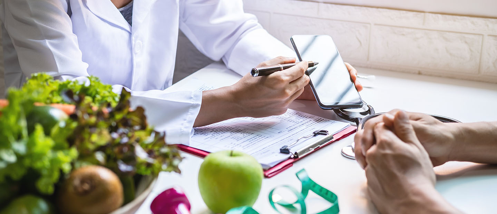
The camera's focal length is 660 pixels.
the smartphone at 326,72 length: 14.5 cm
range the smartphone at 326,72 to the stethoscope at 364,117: 14.3 cm
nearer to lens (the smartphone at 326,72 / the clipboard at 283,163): the clipboard
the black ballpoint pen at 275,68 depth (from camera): 105.3 cm
